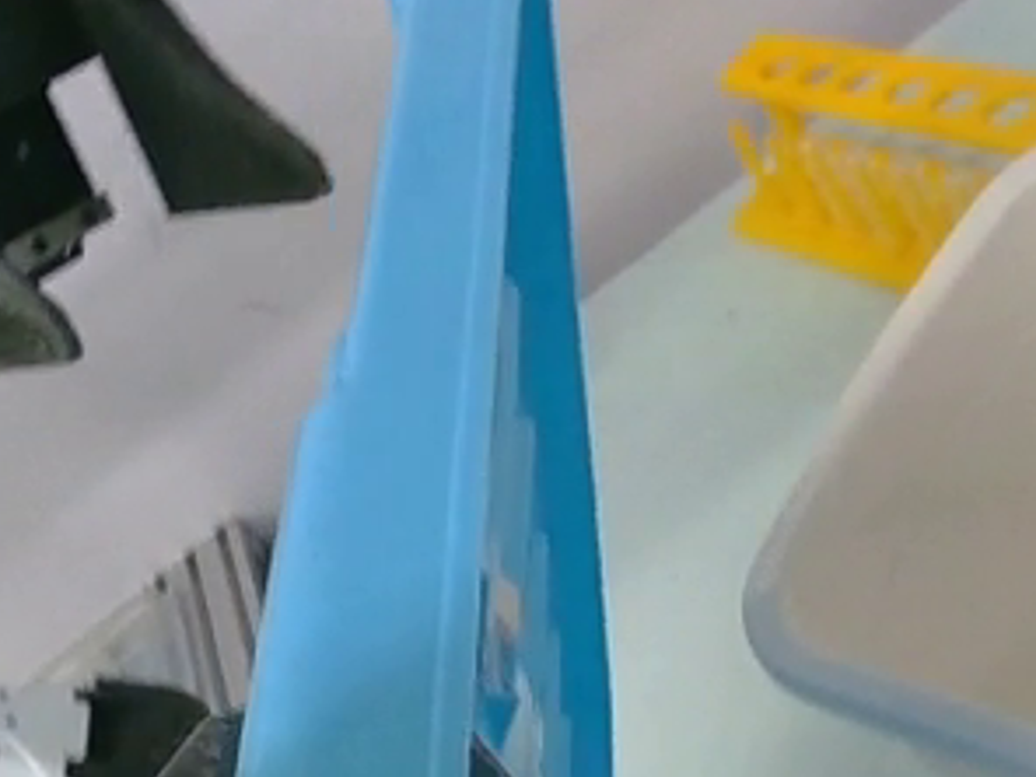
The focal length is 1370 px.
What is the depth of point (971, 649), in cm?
49.9
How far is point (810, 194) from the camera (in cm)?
77.8
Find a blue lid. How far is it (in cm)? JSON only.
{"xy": [432, 600], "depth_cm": 11.7}
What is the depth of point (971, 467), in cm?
48.5
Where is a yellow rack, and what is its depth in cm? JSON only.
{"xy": [876, 145], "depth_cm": 71.0}
